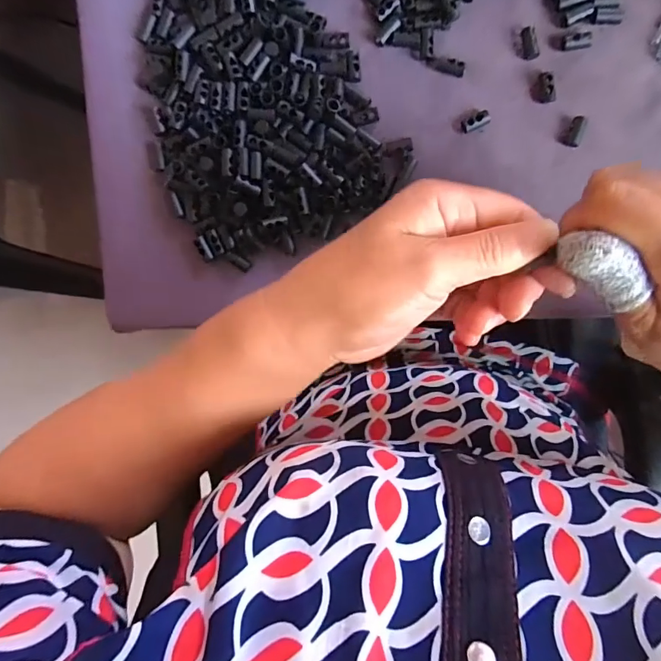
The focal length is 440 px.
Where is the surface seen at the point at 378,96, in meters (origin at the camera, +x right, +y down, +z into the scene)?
(0.034, -0.160, 0.295)

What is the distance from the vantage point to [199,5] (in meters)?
0.297

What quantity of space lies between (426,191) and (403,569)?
0.153m

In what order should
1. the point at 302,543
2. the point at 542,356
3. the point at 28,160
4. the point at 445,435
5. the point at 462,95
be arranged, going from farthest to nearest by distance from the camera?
the point at 28,160 → the point at 542,356 → the point at 462,95 → the point at 445,435 → the point at 302,543

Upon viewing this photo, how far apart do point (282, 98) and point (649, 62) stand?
24.5 centimetres

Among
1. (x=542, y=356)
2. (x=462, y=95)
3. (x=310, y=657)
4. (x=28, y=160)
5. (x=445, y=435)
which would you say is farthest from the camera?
(x=28, y=160)

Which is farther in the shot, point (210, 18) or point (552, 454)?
point (210, 18)

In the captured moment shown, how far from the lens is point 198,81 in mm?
298

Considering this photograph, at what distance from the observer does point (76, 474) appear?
0.235 metres

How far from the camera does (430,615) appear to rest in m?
0.162

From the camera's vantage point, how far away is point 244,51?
291 millimetres

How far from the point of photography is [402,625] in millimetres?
160

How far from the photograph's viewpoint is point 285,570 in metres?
0.170

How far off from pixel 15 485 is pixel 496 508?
0.239 metres

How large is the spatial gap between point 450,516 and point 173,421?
5.44 inches

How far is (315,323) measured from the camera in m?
0.180

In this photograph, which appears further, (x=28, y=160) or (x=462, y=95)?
(x=28, y=160)

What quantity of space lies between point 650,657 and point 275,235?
287 millimetres

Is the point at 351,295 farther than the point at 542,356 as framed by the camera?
No

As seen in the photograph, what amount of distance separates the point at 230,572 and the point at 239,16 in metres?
0.321

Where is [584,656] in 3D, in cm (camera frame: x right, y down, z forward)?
(9.3, 11.9, 15.3)

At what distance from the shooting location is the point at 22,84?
0.661 m

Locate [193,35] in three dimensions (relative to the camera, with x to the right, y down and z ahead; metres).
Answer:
(-0.090, -0.196, 0.298)
